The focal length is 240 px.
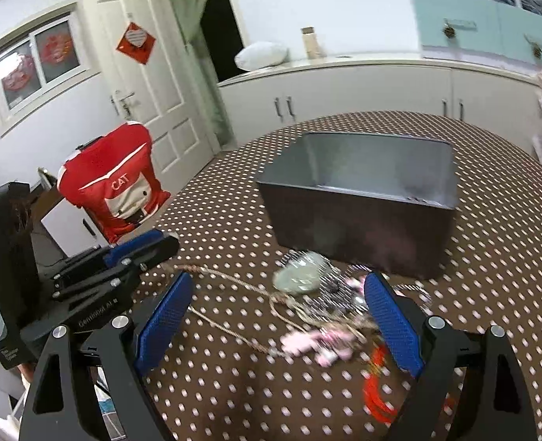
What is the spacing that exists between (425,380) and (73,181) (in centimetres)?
103.4

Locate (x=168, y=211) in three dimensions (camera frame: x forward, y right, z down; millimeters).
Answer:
(319, -143, -11)

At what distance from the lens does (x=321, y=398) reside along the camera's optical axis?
110mm

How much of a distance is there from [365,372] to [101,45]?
1.988m

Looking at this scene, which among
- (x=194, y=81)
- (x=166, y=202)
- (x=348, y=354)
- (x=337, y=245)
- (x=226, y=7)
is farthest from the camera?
(x=194, y=81)

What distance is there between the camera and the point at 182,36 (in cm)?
165.5

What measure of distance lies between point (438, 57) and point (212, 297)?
1.059 meters

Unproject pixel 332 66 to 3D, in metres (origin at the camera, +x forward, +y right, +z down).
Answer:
(0.803, 0.242, -0.608)

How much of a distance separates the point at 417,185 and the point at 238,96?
1166 millimetres

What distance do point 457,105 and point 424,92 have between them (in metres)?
0.140

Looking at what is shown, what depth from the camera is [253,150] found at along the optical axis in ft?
1.309

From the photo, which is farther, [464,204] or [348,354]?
[464,204]

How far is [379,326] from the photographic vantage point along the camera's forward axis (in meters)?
0.090

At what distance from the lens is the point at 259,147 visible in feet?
1.317

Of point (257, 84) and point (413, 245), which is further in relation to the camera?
point (257, 84)

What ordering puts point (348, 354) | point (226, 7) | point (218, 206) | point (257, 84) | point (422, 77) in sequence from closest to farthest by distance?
point (348, 354), point (218, 206), point (422, 77), point (257, 84), point (226, 7)

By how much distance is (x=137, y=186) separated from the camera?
0.853 metres

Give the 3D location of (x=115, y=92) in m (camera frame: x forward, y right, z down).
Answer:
(1.249, -1.094, -0.868)

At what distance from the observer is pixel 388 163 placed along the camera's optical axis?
198 mm

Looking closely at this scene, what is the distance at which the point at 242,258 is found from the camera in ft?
0.707

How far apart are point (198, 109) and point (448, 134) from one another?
2217 millimetres

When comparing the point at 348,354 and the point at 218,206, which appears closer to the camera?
the point at 348,354

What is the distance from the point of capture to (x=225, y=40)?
1.783 metres
